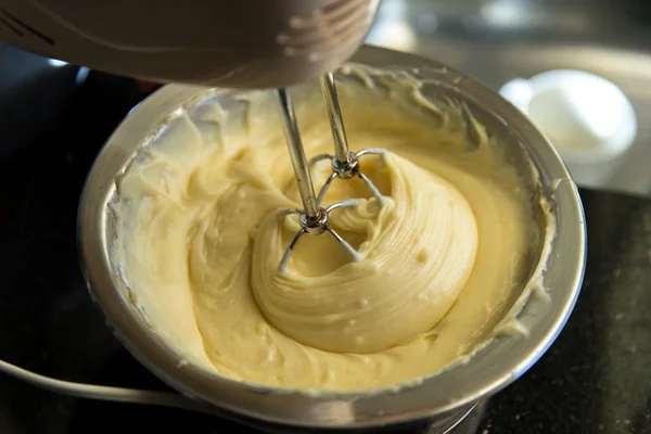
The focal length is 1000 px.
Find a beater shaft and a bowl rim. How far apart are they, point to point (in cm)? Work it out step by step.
Beater shaft: pixel (297, 156), depth ≈ 45.1 cm
Bowl rim: pixel (337, 406), depth ≈ 42.5 cm
Difference across the image ≈ 10.9 cm
Depth difference = 45.1 − 42.5 = 2.6 cm
Distance = √(difference across the image² + depth difference²) = √(10.9² + 2.6²) = 11.2 cm
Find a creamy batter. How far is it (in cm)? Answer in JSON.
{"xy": [322, 291], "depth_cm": 48.6}
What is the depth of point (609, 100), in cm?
67.7
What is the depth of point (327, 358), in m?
0.48
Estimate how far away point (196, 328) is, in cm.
49.9
